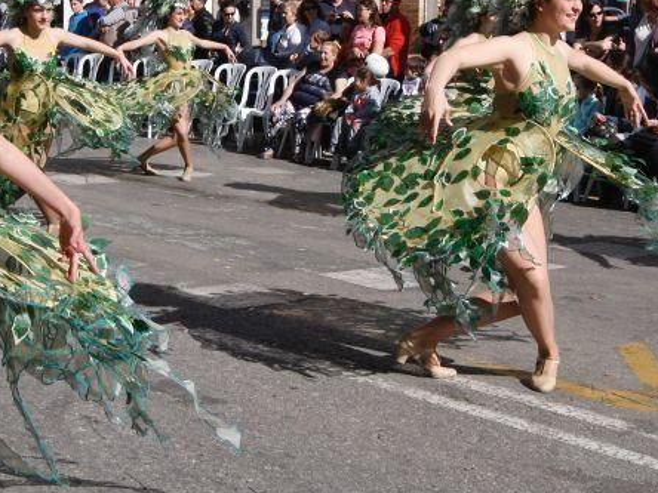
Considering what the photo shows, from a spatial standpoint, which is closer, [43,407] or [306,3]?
[43,407]

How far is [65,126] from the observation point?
913 cm

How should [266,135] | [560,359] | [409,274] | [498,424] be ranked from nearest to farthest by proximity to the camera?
[498,424] < [560,359] < [409,274] < [266,135]

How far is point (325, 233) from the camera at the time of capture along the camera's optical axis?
33.5ft

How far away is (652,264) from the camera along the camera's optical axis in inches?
376

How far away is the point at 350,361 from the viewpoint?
20.6 ft

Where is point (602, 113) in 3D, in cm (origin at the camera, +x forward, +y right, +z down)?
(1278, 264, -129)

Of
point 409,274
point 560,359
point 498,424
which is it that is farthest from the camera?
point 409,274

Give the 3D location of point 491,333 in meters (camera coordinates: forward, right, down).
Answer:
(7.00, 0.85, 0.46)

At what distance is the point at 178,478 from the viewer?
4.58m

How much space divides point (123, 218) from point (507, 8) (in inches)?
198

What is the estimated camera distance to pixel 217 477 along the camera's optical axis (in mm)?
4601

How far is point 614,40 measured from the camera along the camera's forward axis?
44.1ft

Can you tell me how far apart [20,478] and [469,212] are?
2.09m

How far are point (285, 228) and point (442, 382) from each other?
451 cm

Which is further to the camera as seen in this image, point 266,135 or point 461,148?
point 266,135

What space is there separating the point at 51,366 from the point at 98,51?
5903 millimetres

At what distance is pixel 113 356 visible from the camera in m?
3.51

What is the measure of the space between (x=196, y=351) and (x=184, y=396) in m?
0.75

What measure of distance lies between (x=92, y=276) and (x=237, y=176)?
995 centimetres

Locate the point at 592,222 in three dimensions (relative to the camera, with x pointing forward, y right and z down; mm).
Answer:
(11446, 2267, -208)

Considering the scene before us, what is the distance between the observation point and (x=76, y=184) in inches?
485
